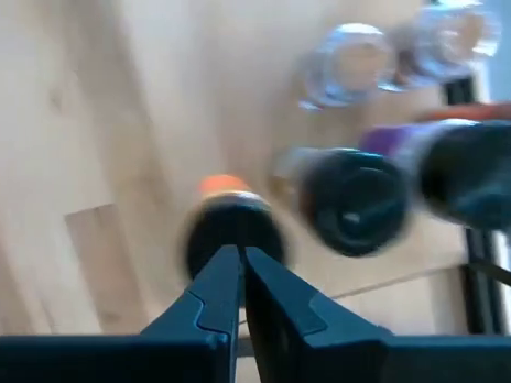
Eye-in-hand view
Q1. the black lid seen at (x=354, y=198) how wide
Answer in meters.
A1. 0.041 m

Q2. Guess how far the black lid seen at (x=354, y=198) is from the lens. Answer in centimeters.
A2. 14.3 cm

